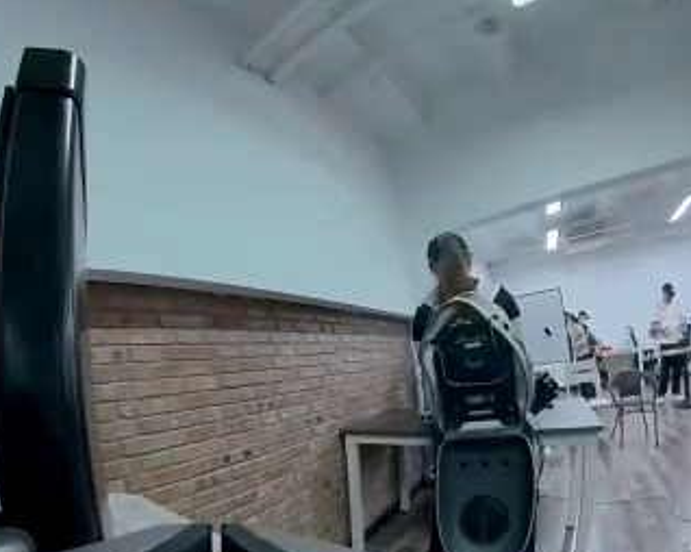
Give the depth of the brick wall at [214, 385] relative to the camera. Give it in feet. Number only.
3.5
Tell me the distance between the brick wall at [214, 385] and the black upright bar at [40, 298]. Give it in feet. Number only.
3.7
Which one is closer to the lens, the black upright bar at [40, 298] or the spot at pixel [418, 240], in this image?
black upright bar at [40, 298]
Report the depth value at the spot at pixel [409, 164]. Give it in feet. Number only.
10.3
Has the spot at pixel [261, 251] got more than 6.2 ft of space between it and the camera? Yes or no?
No
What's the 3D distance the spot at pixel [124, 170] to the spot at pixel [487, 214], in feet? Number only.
8.6
